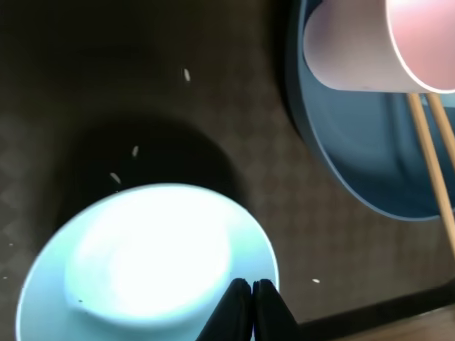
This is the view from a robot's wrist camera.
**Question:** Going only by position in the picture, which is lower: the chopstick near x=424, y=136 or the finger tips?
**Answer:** the finger tips

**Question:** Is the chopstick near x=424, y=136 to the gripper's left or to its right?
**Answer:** right

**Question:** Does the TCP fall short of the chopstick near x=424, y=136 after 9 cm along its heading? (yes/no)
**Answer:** yes

